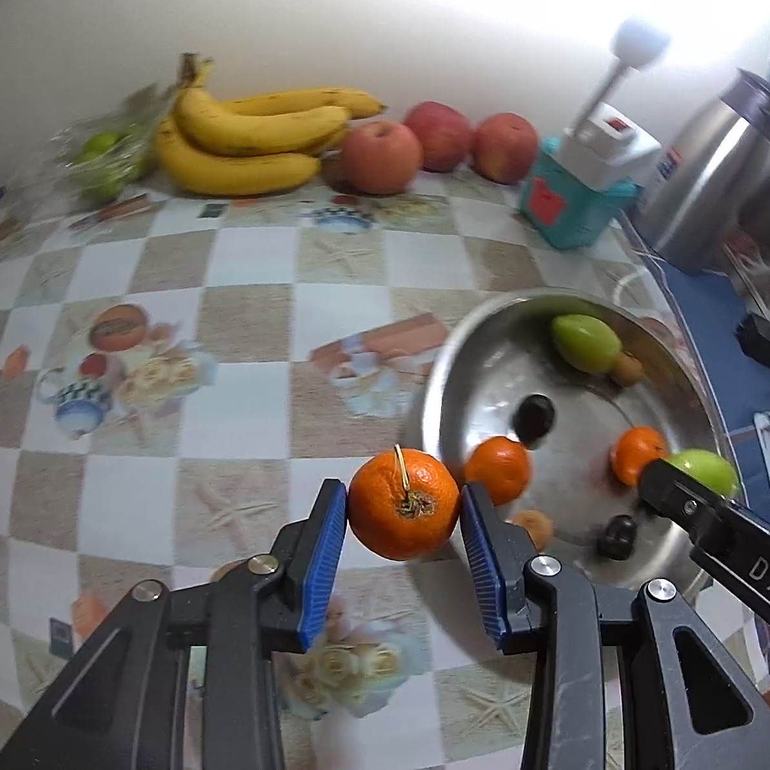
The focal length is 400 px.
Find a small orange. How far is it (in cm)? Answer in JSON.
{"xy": [497, 462], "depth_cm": 19.9}
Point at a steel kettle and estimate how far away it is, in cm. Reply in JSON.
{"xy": [709, 180], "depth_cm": 29.7}
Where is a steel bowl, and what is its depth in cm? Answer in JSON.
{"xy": [501, 358], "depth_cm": 26.1}
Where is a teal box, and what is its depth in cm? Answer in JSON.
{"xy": [569, 212], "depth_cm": 30.4}
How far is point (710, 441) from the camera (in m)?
0.233
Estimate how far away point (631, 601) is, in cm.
6.4
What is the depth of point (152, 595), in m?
0.060
